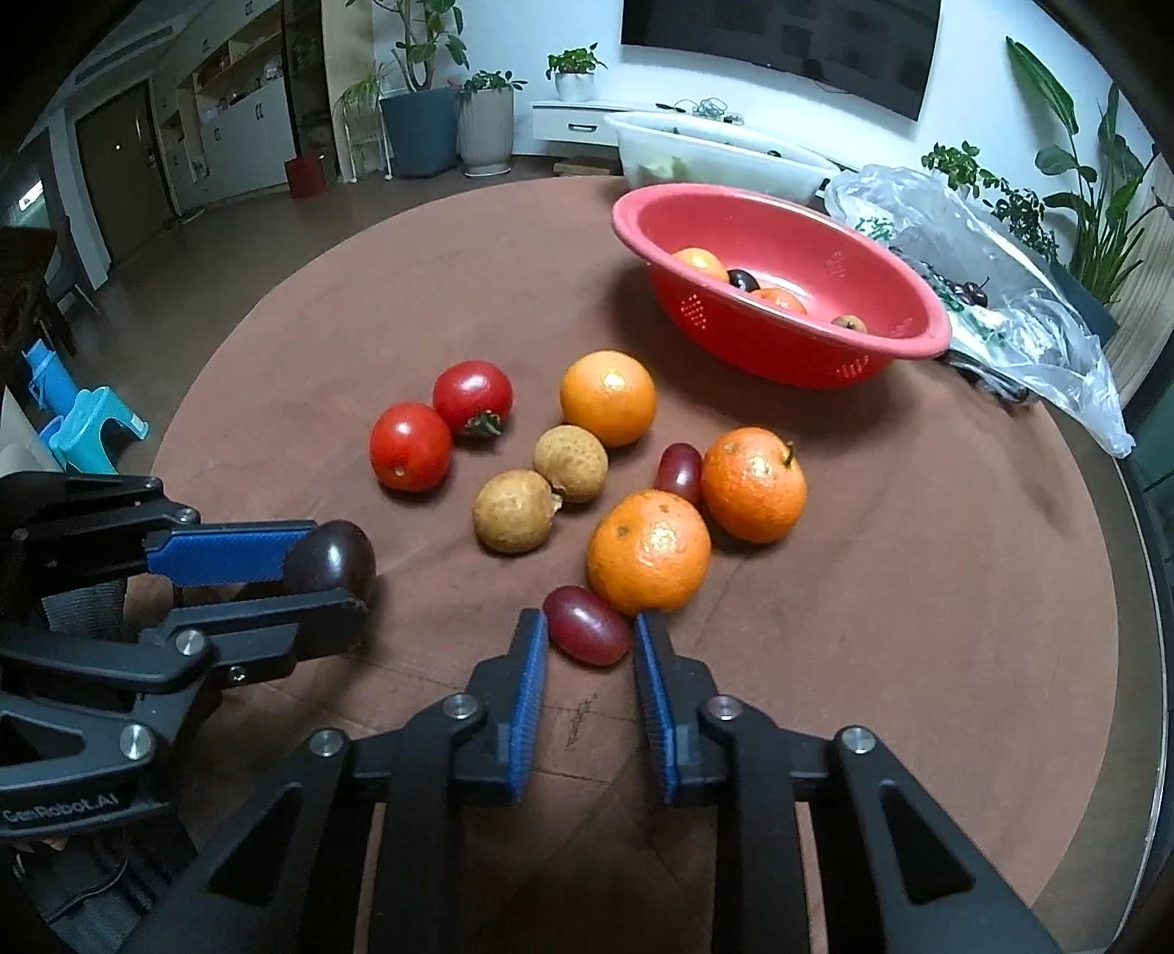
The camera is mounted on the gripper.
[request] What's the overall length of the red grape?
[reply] Around 28 millimetres
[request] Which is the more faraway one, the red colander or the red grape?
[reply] The red colander
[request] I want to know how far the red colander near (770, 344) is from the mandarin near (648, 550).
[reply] Around 114 millimetres
